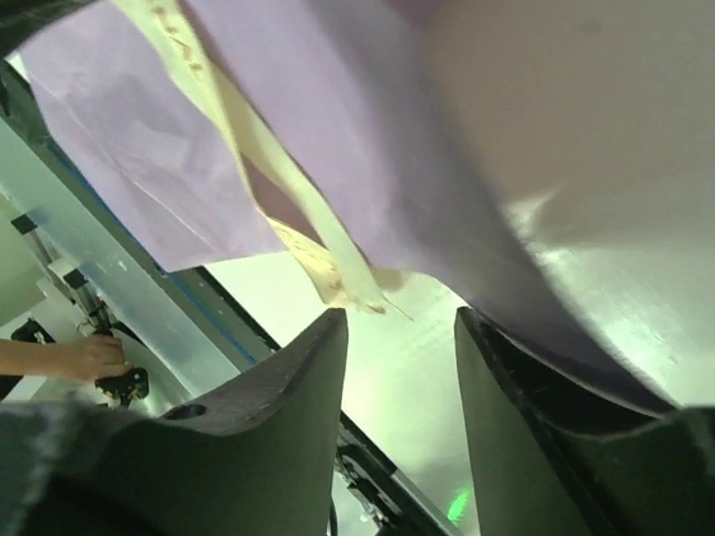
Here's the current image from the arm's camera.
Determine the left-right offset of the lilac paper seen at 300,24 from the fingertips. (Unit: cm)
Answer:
Left by 2.8 centimetres
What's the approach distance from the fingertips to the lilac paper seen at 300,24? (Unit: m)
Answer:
About 0.061 metres
